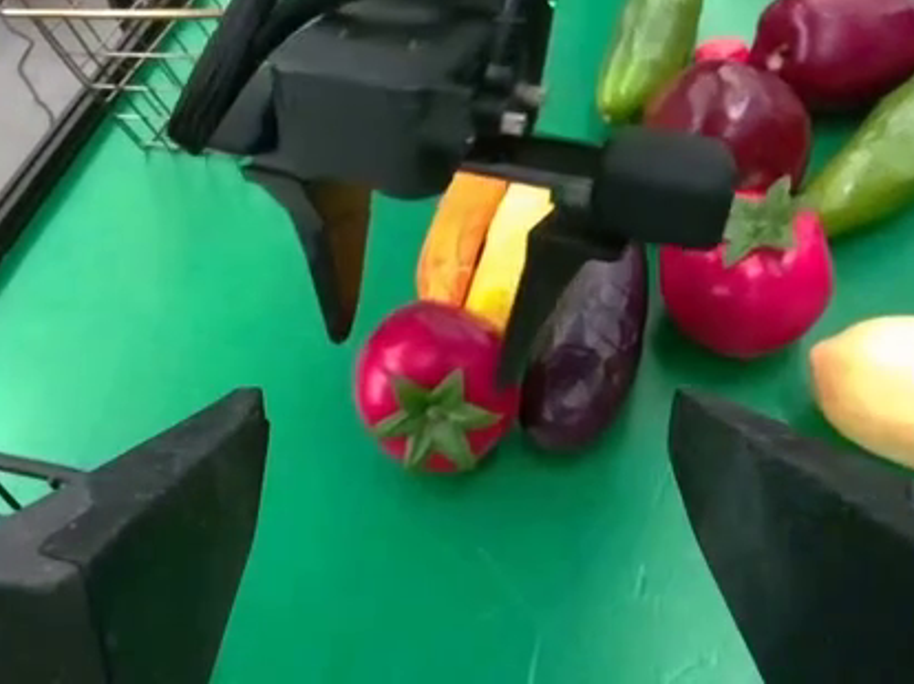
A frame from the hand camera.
Input: Not the length, the width: how wide is the red tomato-like fruit at (x=436, y=407)?
Output: 6 centimeters
Input: Tell which is farther away: the wider basket at (x=131, y=36) or the red tomato-like fruit at (x=436, y=407).
Output: the wider basket
